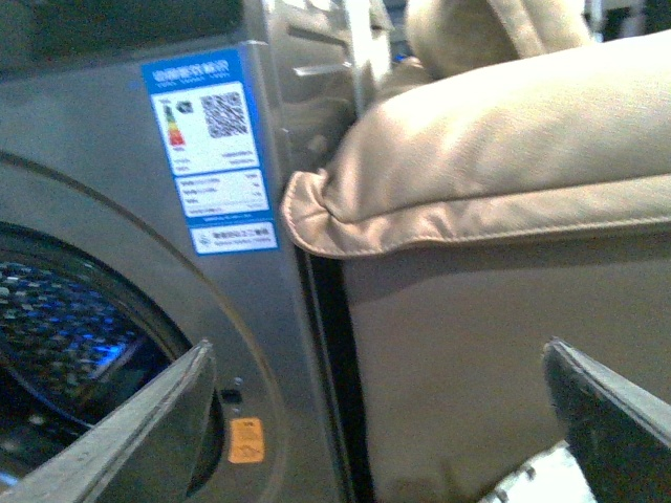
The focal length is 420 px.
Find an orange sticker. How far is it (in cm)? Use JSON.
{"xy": [245, 441], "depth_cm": 40.3}
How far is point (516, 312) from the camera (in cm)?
31.3
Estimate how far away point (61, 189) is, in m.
0.299
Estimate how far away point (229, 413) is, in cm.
39.0
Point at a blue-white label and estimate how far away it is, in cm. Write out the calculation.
Pixel: (216, 147)
Edges: (190, 56), (243, 252)
Size in pixels = √((243 - 190)² + (252 - 56)²) = 203 px
Physical size ≈ 13.0 cm
Distance from the camera = focal length · physical size / size in pixels = 420 · 13.0 / 203 = 26.9 cm
